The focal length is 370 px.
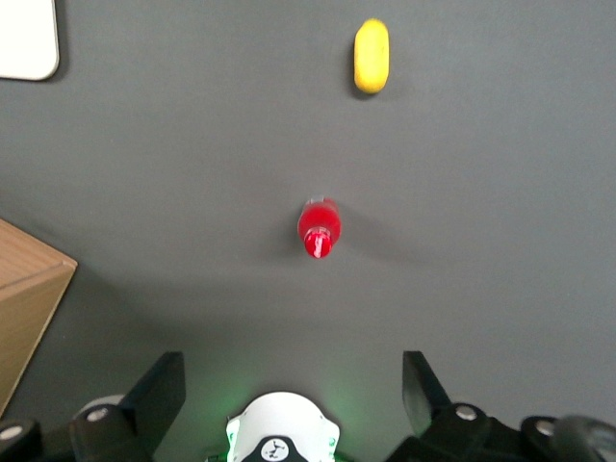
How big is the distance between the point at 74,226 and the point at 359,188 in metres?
0.43

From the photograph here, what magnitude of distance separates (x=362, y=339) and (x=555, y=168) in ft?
1.27

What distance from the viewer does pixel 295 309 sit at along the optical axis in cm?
58.8

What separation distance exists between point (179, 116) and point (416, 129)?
1.104ft

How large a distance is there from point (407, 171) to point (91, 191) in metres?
0.47

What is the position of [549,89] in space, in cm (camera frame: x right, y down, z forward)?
(33.1, -19.9, 51.4)

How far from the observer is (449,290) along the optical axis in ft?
1.91

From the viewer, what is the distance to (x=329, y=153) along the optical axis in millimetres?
534

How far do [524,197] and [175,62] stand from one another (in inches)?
21.15

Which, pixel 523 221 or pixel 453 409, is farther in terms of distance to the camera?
pixel 523 221

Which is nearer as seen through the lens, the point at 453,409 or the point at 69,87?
the point at 453,409

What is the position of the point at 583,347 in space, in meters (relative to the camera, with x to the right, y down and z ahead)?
(0.446, 0.192, 0.604)

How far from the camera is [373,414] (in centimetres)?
63.2

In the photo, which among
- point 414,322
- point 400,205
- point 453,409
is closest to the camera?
point 453,409

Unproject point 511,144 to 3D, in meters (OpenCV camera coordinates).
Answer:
(0.287, -0.125, 0.531)

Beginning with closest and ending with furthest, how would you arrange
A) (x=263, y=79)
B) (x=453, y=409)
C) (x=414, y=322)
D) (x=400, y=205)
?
1. (x=453, y=409)
2. (x=263, y=79)
3. (x=400, y=205)
4. (x=414, y=322)

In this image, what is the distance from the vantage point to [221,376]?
615 mm

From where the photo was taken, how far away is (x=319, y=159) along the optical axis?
1.758ft

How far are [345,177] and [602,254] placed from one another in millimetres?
417

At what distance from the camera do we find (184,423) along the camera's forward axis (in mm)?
636

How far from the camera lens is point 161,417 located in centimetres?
12.1

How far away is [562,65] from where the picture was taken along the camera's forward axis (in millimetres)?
507
